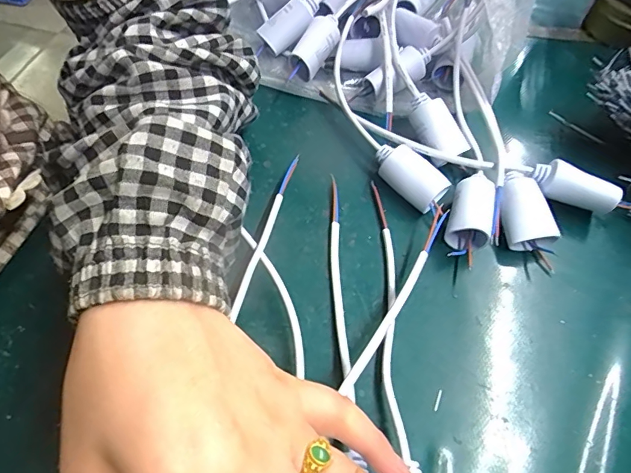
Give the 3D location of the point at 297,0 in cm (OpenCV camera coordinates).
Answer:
(-1.4, -18.4, 35.2)

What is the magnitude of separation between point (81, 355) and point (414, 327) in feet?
0.564

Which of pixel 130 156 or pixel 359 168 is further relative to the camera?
pixel 359 168

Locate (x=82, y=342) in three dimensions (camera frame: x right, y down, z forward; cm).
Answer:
(-8.7, 3.9, 16.8)

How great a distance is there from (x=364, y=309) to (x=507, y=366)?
0.278 feet

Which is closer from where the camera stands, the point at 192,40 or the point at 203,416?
the point at 203,416

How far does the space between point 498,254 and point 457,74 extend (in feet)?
0.462

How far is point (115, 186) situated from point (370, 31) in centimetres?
25.9

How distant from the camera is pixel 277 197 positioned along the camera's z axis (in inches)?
11.17

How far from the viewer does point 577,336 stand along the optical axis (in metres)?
0.262

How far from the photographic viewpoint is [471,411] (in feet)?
0.781

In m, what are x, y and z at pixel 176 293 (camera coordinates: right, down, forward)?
(-0.055, 0.023, 0.179)

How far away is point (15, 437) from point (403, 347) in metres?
0.204

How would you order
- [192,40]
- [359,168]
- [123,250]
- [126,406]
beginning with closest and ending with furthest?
1. [126,406]
2. [123,250]
3. [192,40]
4. [359,168]

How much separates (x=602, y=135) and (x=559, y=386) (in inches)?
7.38

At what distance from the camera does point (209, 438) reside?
0.153 metres

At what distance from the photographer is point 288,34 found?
35.9cm

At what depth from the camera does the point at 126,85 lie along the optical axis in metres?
0.233

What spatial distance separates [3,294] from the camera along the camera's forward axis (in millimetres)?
258

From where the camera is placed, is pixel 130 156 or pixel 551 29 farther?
pixel 551 29

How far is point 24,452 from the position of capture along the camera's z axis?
0.723ft

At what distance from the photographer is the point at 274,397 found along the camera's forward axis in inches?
7.05

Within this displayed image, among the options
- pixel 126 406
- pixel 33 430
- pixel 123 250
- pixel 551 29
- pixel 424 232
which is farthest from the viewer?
pixel 551 29
